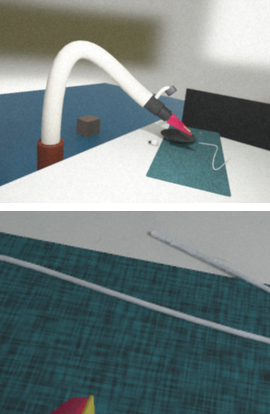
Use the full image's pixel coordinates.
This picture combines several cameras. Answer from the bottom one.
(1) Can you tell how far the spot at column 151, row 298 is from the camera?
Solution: About 28.5 centimetres.
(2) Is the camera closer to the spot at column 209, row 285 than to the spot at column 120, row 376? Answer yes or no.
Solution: No.
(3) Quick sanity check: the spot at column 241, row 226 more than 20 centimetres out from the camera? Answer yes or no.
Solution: Yes.
